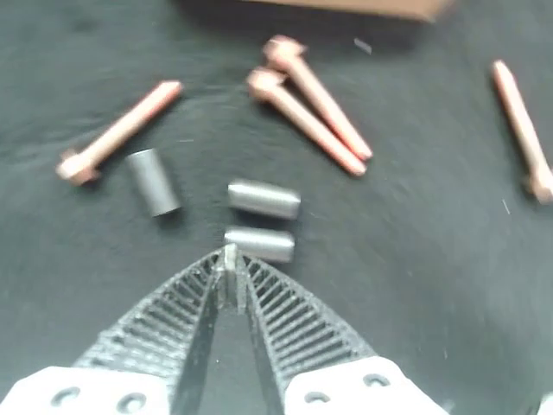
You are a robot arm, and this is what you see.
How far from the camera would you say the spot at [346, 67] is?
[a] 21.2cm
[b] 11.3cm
a
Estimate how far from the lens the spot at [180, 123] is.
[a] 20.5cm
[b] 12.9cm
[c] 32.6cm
a
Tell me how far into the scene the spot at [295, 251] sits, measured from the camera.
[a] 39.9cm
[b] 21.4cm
b
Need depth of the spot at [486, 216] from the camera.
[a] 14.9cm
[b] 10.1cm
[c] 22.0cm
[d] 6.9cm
c
